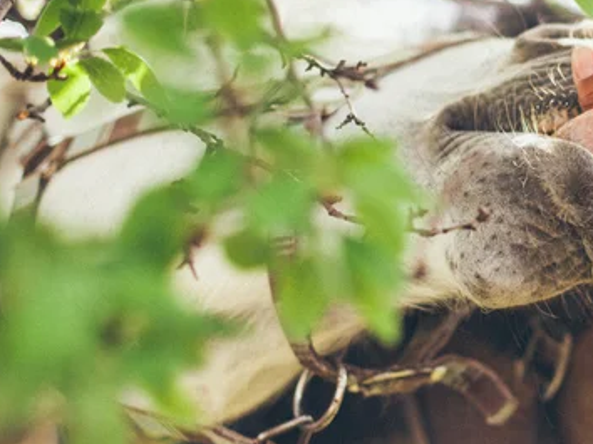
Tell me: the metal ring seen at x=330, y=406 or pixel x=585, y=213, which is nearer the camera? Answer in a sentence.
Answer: Checking the metal ring seen at x=330, y=406 against pixel x=585, y=213, the one with less depth is pixel x=585, y=213.
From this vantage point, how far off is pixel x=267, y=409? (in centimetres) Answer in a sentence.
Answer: From the viewpoint of this photo, pixel x=267, y=409 is 124.9 centimetres away.
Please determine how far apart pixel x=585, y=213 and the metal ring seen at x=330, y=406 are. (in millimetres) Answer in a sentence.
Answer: The direct distance between pixel x=585, y=213 and the metal ring seen at x=330, y=406 works out to 290 millimetres.
